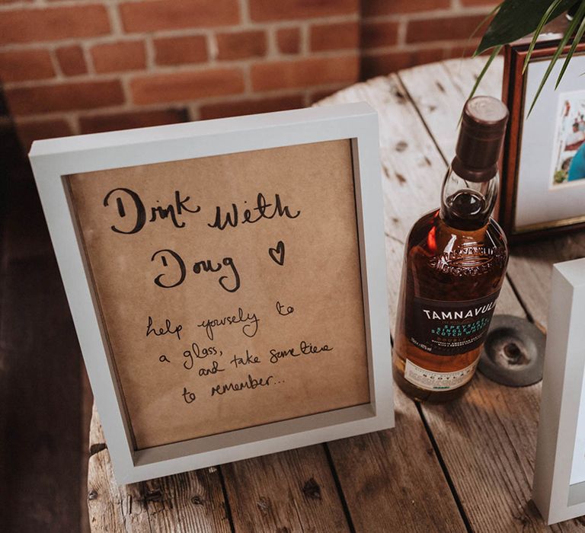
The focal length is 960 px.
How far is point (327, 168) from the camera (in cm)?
79.7
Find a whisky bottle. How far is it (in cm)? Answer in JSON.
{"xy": [455, 267], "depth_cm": 83.0}
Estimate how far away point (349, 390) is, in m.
0.907
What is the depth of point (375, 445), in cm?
92.4
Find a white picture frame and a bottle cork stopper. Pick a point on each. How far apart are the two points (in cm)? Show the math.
White picture frame: pixel (209, 145), depth ≈ 76.0 cm
Bottle cork stopper: pixel (481, 138), depth ≈ 71.9 cm
Gap in the image plane ≈ 20.8 cm
Depth gap = 76.0 − 71.9 = 4.1 cm
Straight-line distance = √(gap in the image plane² + depth gap²) = √(20.8² + 4.1²) = 21.2 cm
